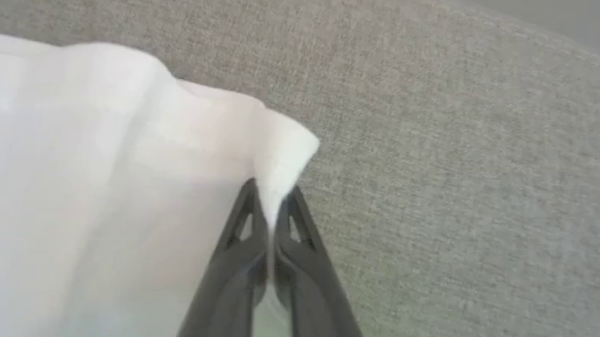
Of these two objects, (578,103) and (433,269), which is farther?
(578,103)

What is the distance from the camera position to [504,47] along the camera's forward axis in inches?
5.36

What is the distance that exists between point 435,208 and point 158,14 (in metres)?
0.098

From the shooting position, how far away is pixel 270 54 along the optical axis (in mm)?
116

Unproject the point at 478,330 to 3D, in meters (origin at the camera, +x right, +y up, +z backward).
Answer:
(0.048, -0.044, -0.114)

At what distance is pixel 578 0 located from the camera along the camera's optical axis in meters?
0.521

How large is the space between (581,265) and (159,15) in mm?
143

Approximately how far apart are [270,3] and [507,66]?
7.9cm

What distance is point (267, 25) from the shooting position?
0.391 feet

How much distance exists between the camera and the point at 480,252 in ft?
0.384

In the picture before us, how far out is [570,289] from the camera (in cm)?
12.1

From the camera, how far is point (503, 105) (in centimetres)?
12.9

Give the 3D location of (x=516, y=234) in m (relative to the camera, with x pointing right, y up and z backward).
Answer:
(0.061, -0.019, -0.120)

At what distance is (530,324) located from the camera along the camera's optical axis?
117 mm

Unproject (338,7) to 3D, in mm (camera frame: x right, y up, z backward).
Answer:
(12, 52, -127)

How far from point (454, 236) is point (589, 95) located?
7.1cm

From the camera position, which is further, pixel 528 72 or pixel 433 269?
pixel 528 72

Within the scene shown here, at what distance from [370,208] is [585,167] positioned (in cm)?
7.1

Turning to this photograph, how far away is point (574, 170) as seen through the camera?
128mm
